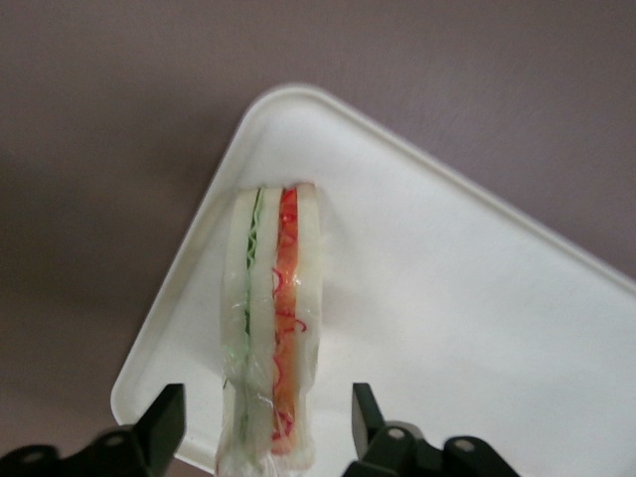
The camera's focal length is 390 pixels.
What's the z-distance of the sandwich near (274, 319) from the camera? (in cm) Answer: 18.3
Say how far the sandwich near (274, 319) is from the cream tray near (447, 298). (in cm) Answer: 12.3
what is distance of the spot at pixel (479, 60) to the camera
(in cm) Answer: 21.3
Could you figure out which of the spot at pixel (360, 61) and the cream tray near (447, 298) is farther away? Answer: cream tray near (447, 298)
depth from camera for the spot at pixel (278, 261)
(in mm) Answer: 193
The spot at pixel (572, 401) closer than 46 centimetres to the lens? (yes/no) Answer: Yes
